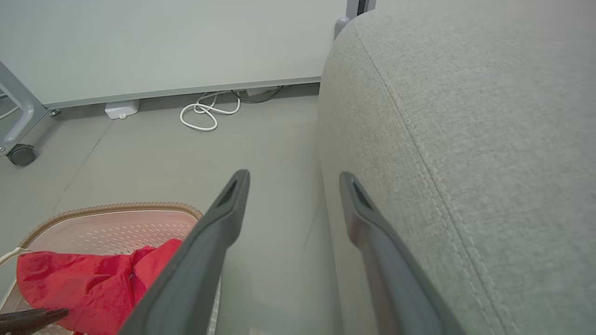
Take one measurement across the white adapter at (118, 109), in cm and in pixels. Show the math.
Actual size: about 10.0 cm
Endpoints: (105, 111), (138, 108)
Size in pixels = sqrt((138 - 105)^2 + (111 - 108)^2) = 33 px
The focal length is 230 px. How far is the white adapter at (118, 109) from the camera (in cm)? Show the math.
Distance = focal length * actual size / size in pixels = 230 * 10.0 / 33 = 69.7 cm
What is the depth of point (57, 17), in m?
0.505
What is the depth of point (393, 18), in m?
0.276
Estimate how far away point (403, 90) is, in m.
0.193
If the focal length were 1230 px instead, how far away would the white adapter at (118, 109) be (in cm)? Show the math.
Distance = focal length * actual size / size in pixels = 1230 * 10.0 / 33 = 372.7 cm
